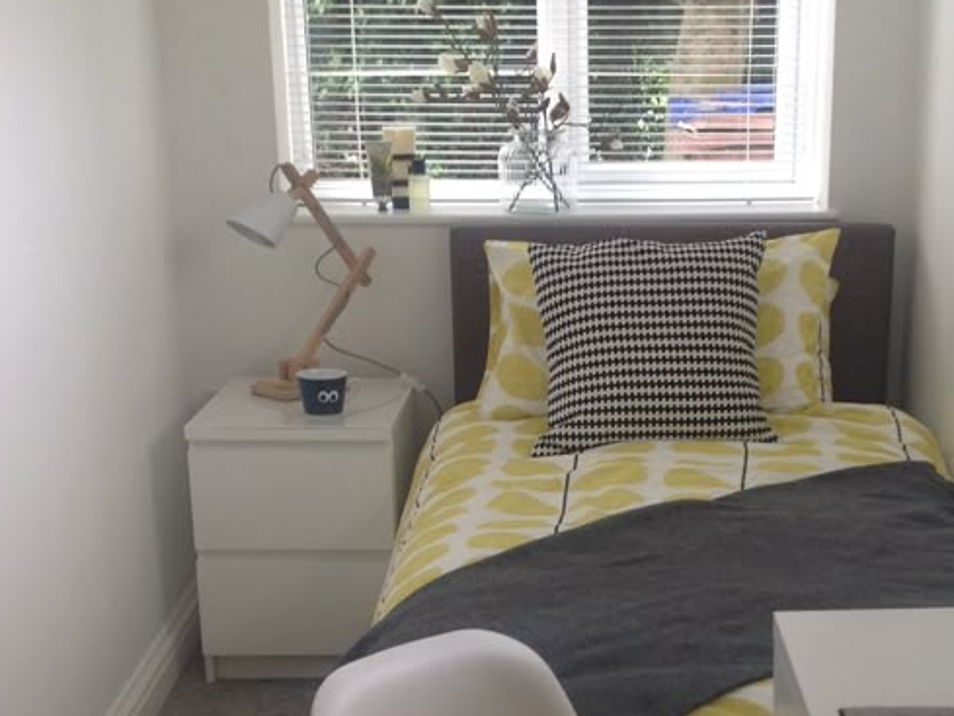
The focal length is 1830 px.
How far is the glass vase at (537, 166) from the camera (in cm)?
405.1
